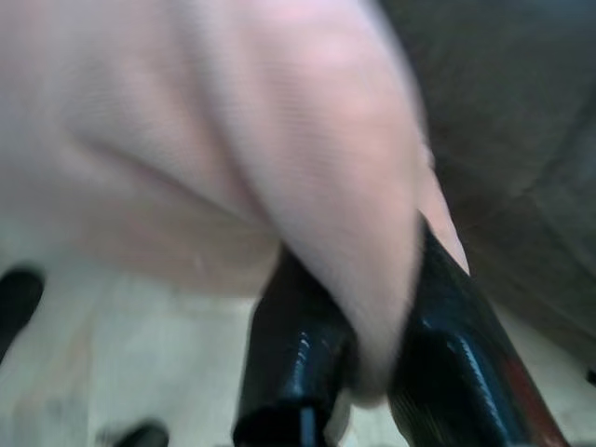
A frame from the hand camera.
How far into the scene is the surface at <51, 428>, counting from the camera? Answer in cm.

56.2 centimetres, roughly.

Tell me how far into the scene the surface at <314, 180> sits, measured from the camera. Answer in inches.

2.2 inches from the camera.

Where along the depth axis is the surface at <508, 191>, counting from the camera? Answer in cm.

Somewhere near 47.3 centimetres.

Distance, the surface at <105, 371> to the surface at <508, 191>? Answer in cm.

About 66.4 centimetres.

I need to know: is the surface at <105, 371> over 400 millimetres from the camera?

Yes.

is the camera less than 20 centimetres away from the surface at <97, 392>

No.

